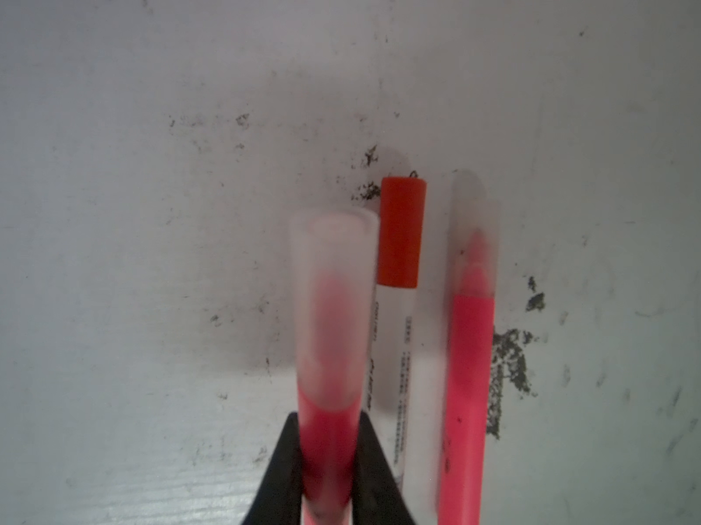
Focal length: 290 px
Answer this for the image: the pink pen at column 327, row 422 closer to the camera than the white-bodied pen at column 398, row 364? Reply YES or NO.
YES.
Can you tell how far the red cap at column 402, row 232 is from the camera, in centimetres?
11.0 centimetres.
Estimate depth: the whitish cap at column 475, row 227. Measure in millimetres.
126 millimetres.
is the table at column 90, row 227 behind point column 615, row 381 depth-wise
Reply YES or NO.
NO.
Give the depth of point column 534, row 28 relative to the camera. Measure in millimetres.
131 millimetres.
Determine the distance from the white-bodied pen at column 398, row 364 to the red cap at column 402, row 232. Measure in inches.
1.8 inches.
